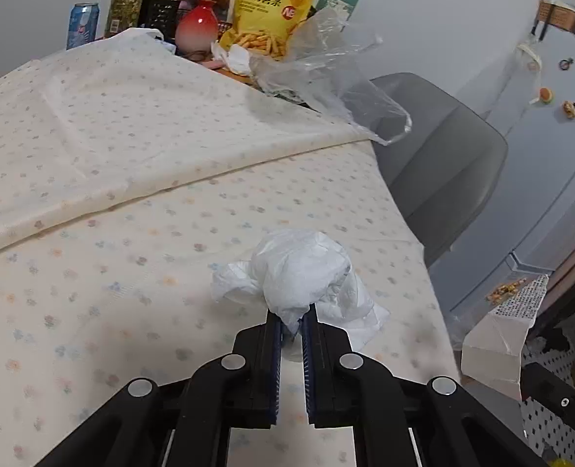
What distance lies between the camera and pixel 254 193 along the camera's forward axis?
297 mm

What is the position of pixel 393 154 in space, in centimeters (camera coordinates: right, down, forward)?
(27.8, -20.7, 73.9)

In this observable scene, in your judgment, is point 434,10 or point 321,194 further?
point 434,10

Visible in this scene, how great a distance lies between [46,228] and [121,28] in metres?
0.650

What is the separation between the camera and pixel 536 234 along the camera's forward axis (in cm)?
75.8

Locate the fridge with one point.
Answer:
[573, 159]

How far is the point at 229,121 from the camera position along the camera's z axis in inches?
15.32

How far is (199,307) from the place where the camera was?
0.190 m

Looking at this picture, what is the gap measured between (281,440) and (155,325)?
0.104 m

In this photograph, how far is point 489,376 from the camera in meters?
0.137

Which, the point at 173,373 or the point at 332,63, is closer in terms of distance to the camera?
the point at 173,373

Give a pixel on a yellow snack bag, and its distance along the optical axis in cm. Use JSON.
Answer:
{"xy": [270, 7], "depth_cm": 56.2}

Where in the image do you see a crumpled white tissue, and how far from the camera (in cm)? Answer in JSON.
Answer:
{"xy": [298, 275], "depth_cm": 10.2}

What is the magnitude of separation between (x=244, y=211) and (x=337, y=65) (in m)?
0.235

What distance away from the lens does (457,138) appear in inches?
24.51

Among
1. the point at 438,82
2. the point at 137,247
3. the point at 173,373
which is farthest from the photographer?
the point at 438,82

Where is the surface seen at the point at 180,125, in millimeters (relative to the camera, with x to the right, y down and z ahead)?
(-133, -133, 339)

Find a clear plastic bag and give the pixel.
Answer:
(328, 70)

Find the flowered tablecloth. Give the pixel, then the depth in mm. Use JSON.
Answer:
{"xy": [68, 257], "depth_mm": 172}

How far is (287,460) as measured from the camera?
0.448ft

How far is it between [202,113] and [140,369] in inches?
13.30

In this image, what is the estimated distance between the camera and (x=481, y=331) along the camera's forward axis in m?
0.151
